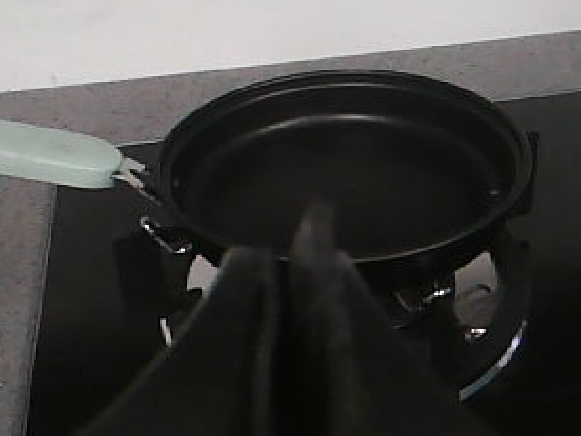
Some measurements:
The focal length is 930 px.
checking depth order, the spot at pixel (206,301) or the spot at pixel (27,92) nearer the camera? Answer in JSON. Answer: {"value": "spot at pixel (206,301)"}
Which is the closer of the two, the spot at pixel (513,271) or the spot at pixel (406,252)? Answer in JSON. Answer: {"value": "spot at pixel (406,252)"}
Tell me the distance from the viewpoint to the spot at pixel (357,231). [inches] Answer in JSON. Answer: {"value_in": 16.4}
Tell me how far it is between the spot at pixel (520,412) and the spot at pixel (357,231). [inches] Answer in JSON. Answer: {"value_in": 4.0}
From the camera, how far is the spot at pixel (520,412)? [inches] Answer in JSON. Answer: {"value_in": 16.0}
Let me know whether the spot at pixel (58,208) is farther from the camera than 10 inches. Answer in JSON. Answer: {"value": true}
